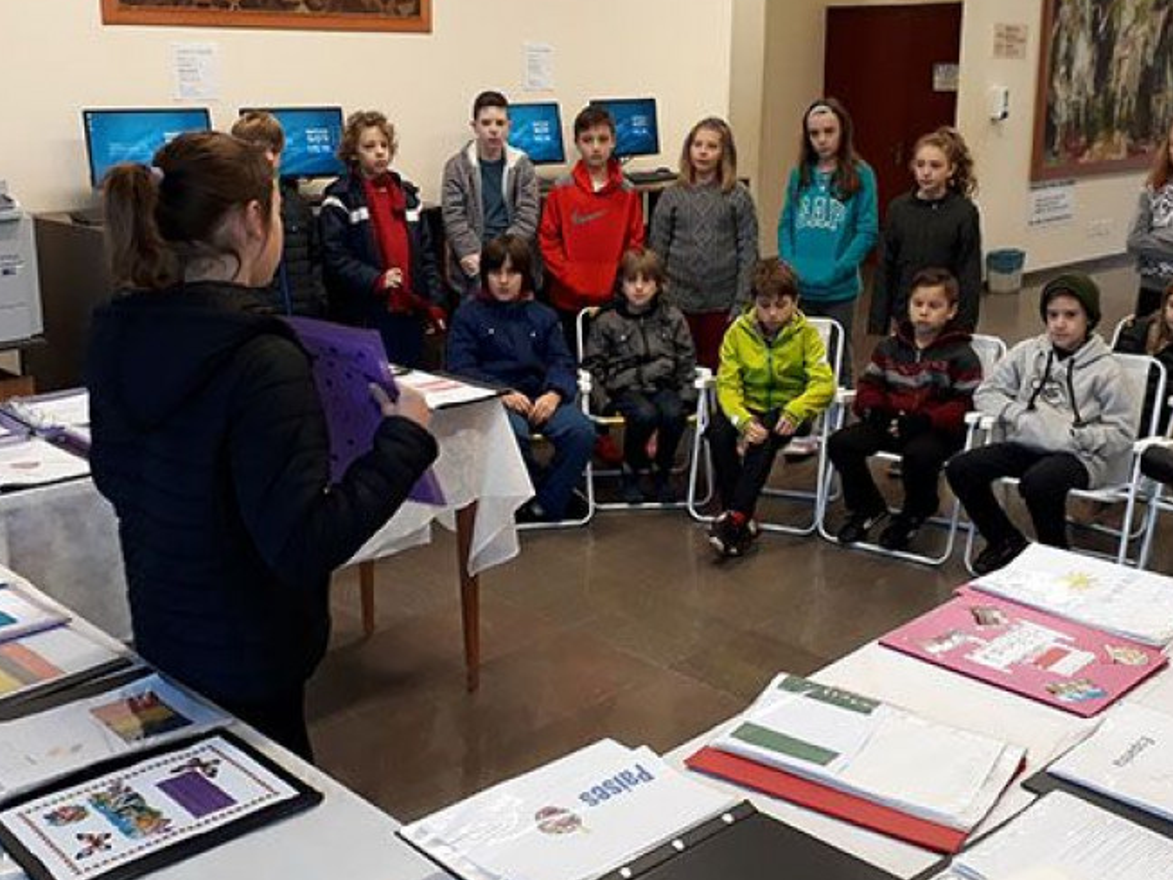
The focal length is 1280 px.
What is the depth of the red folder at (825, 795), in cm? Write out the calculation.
Opposite edges: (691, 754), (964, 847)
Real size ~ 33.0 cm
Apparent size = sqrt((964 - 691)**2 + (847 - 754)**2) = 288 px
Depth = focal length * real size / apparent size = 1280 * 33.0 / 288 = 146.7 cm
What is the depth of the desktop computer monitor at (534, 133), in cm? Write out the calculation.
Opposite edges: (538, 101), (538, 164)
Real size ~ 29.6 cm
Apparent size = 164 - 101 = 63 px
Depth = focal length * real size / apparent size = 1280 * 29.6 / 63 = 601.4 cm
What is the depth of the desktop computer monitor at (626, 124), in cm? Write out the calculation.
Opposite edges: (590, 102), (657, 102)
Real size ~ 33.3 cm
Apparent size = 657 - 590 = 67 px
Depth = focal length * real size / apparent size = 1280 * 33.3 / 67 = 636.2 cm
